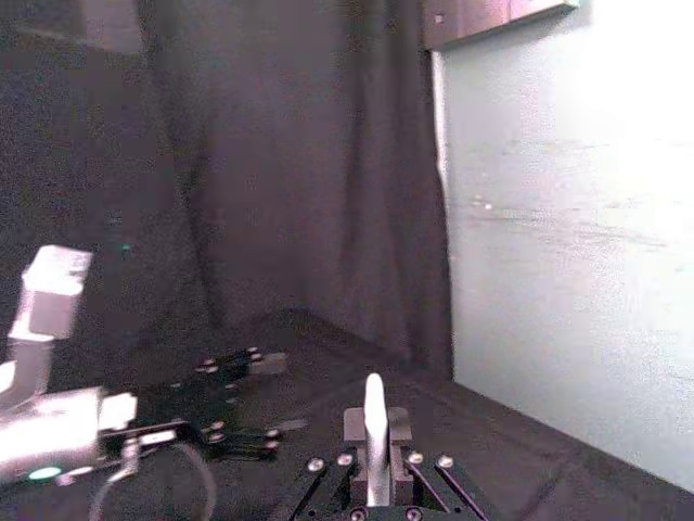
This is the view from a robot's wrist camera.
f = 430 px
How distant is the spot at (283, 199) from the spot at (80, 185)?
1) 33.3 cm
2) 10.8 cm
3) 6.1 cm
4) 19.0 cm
1
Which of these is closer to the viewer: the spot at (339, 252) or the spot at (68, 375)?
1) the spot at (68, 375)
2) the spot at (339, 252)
1
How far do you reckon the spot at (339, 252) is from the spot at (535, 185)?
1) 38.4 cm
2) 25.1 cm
1
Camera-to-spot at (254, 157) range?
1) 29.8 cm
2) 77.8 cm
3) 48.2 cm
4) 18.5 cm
2
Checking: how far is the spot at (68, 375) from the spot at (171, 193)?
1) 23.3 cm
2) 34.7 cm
2
